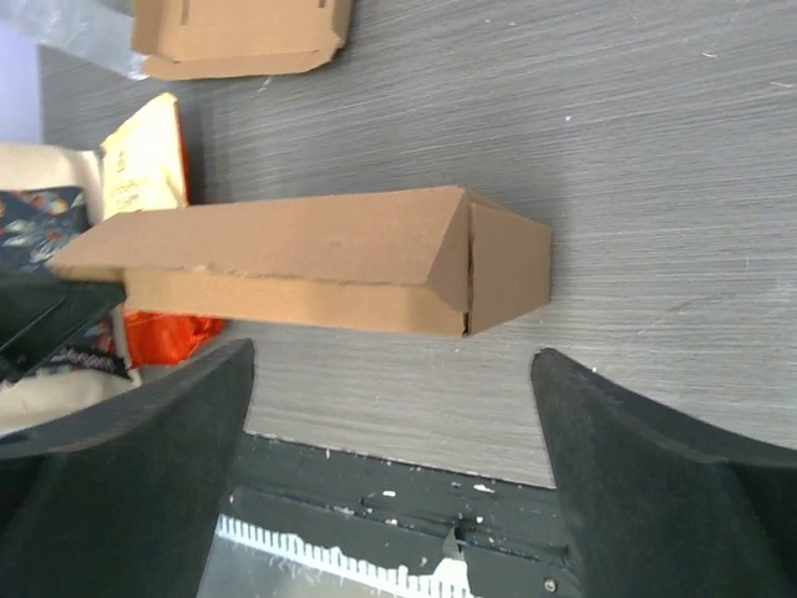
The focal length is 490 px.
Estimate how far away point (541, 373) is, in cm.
12.7
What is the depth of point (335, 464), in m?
0.48
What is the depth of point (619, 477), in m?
0.08
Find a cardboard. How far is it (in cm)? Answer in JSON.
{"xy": [438, 261], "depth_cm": 20.5}
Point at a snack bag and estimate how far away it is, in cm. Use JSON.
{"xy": [145, 156], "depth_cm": 51.5}
